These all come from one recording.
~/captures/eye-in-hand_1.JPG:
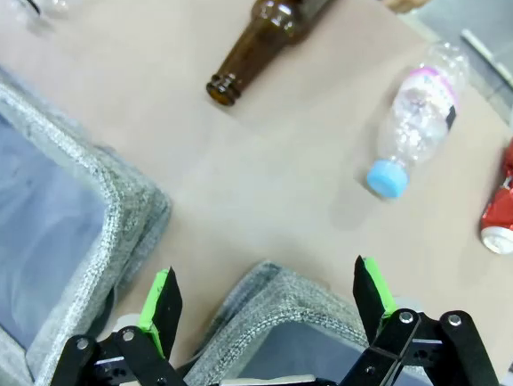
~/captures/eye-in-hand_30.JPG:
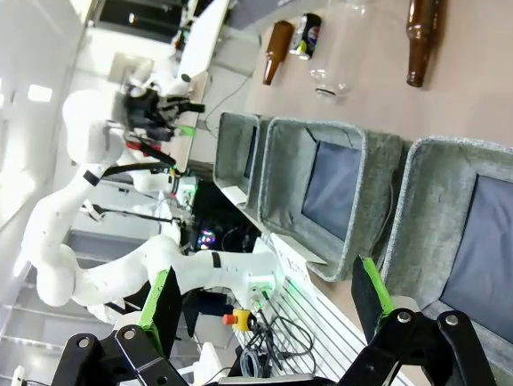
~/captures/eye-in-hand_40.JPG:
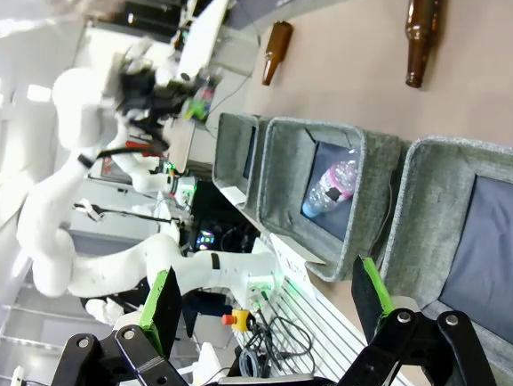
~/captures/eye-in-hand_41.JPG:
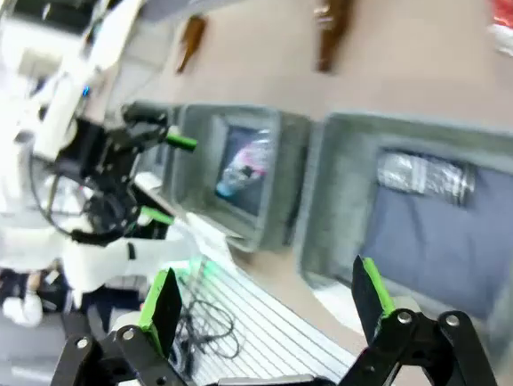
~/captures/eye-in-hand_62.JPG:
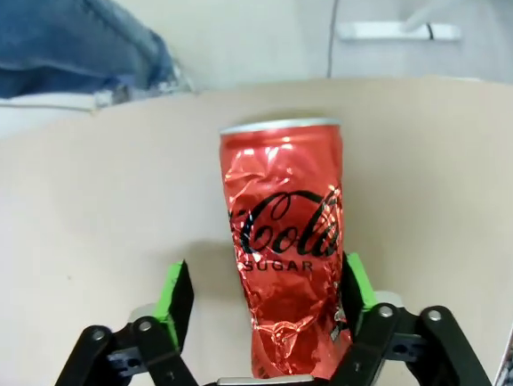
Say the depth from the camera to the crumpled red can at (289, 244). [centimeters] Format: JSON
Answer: {"result_cm": 12.0}
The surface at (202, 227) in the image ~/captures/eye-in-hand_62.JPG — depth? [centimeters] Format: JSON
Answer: {"result_cm": 16.4}
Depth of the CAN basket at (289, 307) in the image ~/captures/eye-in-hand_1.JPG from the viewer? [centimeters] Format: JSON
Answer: {"result_cm": 15.1}
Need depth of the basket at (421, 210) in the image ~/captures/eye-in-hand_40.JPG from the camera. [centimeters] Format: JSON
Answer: {"result_cm": 35.0}
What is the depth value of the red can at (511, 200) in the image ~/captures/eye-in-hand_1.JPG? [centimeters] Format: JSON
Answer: {"result_cm": 25.0}
